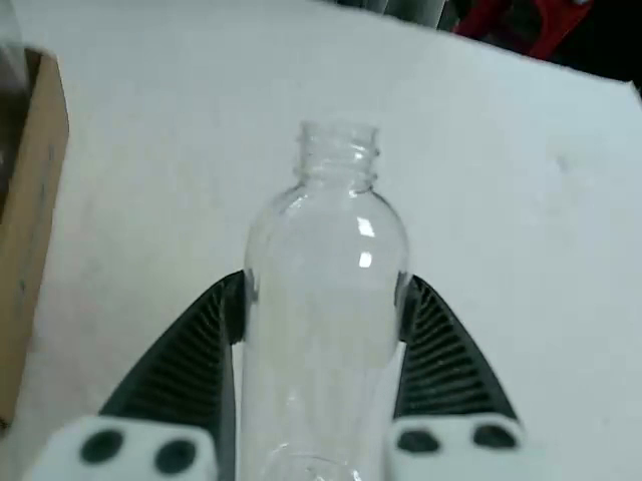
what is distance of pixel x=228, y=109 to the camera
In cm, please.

33.6

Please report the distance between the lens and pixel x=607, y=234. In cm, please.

40.8

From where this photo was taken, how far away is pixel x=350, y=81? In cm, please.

40.4

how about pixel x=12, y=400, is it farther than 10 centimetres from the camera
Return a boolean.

True

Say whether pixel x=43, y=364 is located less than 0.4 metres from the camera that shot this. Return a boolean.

True

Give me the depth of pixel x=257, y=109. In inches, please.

13.6

